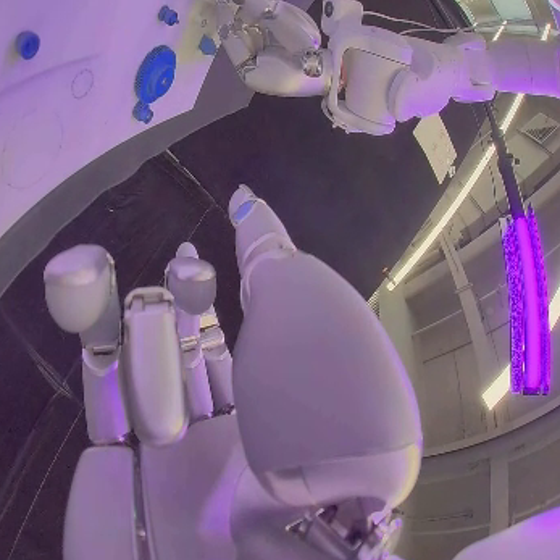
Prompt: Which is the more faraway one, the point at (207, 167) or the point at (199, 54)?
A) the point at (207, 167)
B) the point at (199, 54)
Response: A

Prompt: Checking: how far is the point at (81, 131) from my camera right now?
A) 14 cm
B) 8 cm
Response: A

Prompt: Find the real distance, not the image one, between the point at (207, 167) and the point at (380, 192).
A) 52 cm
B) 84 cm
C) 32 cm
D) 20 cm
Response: B

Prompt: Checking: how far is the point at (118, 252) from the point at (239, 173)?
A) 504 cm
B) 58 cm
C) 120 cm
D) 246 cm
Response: B

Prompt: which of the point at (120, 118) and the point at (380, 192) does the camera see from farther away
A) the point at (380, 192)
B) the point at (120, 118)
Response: A

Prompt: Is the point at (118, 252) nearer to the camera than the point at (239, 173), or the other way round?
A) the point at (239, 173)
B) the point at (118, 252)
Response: B

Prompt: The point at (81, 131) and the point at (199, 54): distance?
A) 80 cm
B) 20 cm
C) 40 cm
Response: B

